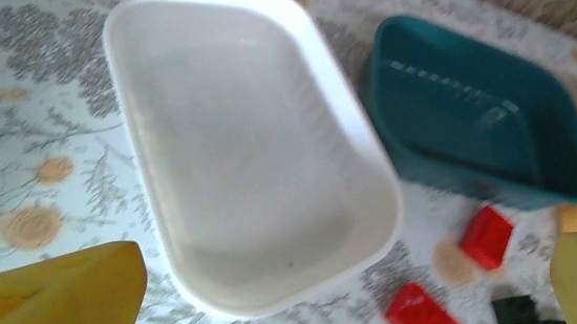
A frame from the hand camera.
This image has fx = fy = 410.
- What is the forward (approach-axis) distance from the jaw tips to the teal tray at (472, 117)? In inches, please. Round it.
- I'd say 13 in.
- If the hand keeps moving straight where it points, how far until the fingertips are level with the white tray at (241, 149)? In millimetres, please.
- Approximately 217 mm.
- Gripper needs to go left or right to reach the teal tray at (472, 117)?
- Right, judging by the image.
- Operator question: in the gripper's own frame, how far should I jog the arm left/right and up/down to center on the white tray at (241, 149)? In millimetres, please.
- The gripper should go 83 mm left and 105 mm down.
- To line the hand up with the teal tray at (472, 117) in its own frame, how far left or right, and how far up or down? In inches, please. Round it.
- The sideways and vertical offset from the gripper's axis to the teal tray at (472, 117) is 6 in right and 5 in down.
